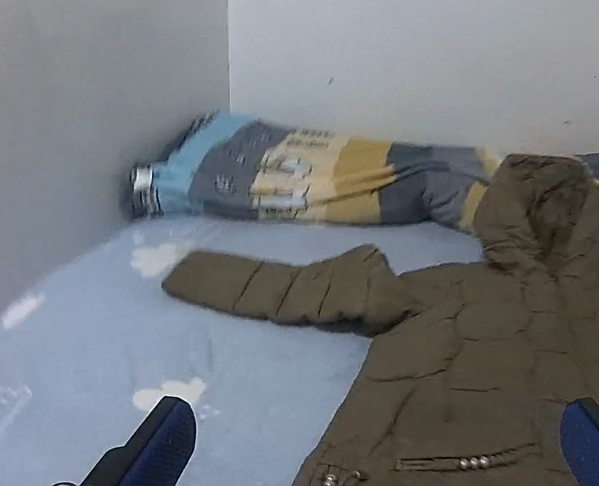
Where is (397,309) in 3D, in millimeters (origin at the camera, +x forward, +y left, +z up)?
(537, -123, -84)

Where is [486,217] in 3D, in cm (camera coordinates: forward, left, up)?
(68.5, -31.2, 4.6)

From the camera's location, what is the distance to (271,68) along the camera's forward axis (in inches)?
52.89

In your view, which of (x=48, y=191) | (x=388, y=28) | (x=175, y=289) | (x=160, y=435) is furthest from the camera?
(x=388, y=28)

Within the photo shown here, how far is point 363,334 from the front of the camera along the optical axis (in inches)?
22.36

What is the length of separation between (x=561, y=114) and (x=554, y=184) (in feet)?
1.699

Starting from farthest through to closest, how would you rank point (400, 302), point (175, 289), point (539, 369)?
point (175, 289) → point (400, 302) → point (539, 369)

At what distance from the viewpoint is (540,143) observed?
112.2 centimetres

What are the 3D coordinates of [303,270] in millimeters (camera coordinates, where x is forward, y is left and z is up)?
(702, -6, -45)

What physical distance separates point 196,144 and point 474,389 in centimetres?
90.0

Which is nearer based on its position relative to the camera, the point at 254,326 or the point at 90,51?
the point at 254,326

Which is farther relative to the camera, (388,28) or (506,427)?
(388,28)

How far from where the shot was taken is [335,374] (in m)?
0.501

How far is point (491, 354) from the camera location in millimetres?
456

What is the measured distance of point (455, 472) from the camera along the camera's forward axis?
0.322 meters

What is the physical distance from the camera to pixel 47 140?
764mm

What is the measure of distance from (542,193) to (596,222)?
12.8 centimetres

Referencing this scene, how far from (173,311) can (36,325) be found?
254 millimetres

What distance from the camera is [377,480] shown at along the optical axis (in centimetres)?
32.4

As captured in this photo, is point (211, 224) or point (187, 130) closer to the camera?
point (211, 224)

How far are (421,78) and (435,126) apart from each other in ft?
0.510

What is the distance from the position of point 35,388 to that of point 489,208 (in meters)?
0.755

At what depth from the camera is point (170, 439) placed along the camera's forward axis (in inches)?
3.72
